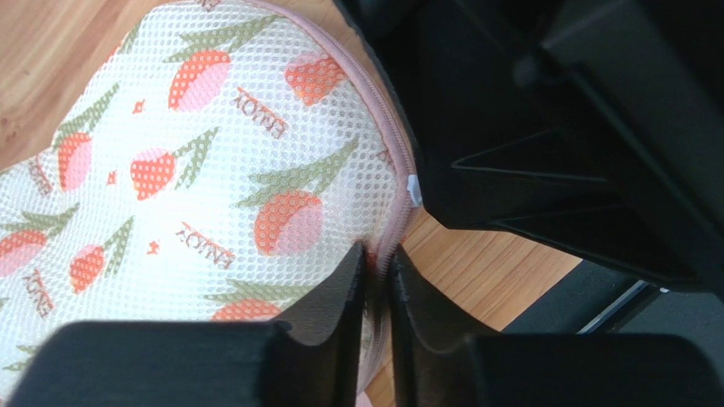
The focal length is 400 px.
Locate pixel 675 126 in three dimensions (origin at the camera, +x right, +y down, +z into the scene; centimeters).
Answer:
(2.9, -0.7, 3.5)

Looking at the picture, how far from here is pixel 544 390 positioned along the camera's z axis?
0.030m

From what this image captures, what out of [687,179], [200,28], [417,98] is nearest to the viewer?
[687,179]

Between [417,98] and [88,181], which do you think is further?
[88,181]

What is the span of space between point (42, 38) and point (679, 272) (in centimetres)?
32.3

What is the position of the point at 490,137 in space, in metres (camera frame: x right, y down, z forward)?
(0.026, -0.014, 0.080)

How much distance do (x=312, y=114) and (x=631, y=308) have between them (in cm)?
14.8

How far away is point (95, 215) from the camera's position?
0.186 m

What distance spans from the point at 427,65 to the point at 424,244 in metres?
0.115

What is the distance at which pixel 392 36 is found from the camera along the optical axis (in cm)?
6.6

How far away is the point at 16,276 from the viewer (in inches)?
7.71

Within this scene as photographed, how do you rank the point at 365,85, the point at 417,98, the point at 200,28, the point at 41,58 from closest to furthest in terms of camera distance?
the point at 417,98 → the point at 365,85 → the point at 200,28 → the point at 41,58

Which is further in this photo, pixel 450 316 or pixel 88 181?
pixel 88 181

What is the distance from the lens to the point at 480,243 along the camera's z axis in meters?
0.171

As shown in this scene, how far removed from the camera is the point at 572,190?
79 mm

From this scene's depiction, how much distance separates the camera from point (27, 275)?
19.4 centimetres

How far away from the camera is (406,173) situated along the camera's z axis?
0.141 meters

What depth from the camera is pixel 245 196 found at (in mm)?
155

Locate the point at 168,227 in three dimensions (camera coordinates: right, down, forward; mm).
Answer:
(-78, 10, 164)

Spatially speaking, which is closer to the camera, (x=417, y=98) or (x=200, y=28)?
(x=417, y=98)

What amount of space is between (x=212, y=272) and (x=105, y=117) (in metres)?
0.094

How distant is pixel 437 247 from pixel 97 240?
15.2 centimetres

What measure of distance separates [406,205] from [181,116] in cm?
10.1
